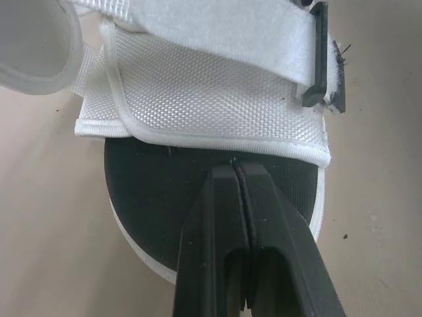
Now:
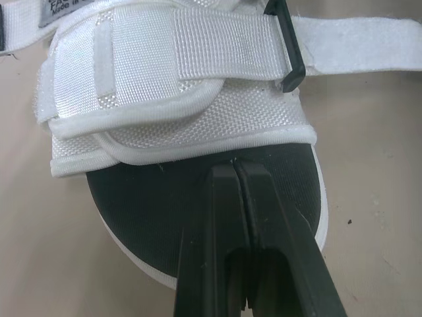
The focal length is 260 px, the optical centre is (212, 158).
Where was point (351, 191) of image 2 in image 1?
[348, 205]
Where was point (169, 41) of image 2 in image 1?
moved
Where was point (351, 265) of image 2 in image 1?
[345, 282]
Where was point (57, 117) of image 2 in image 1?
moved
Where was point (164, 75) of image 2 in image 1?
moved
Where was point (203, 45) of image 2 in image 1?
moved
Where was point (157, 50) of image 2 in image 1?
moved
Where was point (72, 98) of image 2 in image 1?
moved
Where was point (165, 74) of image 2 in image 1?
moved
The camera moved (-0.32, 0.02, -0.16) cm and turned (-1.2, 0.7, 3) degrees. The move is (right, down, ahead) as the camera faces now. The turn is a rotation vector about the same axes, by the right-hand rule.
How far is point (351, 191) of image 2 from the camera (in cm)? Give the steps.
In image 1: (348, 205)
Lens distortion: small
With the camera's turn undone = (348, 205) rotated by (1.2, -0.7, -3) degrees = (346, 192)
Disparity in x = 346 - 351 = -5 px, too small to triangulate
Depth ≈ 11.7 cm
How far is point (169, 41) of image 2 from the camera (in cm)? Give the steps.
In image 1: it moved, so can't triangulate
Depth ≈ 8.6 cm
